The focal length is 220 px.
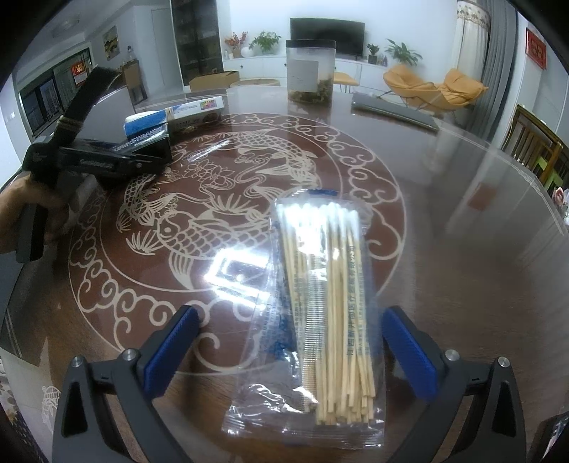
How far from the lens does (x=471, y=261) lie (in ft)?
0.437

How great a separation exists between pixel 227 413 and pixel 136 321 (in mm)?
83

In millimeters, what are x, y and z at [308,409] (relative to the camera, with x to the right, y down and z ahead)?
(10, 79, 84)

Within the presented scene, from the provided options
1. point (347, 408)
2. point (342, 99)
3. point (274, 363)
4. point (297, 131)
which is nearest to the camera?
point (347, 408)

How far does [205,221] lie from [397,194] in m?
0.165

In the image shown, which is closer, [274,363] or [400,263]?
[274,363]

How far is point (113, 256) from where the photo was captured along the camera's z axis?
14.2 cm

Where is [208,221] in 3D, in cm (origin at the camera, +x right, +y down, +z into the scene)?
(-6.1, -1.8, 16.1)

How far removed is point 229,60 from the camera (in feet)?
6.619

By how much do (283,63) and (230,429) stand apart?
291.3 centimetres

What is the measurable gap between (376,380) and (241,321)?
0.079 m

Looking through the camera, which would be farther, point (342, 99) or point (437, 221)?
point (342, 99)

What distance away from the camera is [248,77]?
2.183 meters

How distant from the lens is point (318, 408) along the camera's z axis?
82 millimetres

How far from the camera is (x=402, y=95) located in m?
1.244

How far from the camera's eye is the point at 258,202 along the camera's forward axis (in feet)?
0.561

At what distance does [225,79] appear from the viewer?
1984mm
